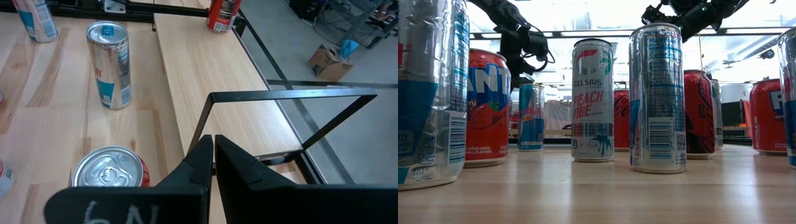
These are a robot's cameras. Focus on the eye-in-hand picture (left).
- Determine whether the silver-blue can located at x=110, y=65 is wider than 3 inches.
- no
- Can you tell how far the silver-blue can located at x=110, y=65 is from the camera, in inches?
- around 10.9 inches
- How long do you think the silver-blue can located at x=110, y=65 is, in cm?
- around 14.0 centimeters
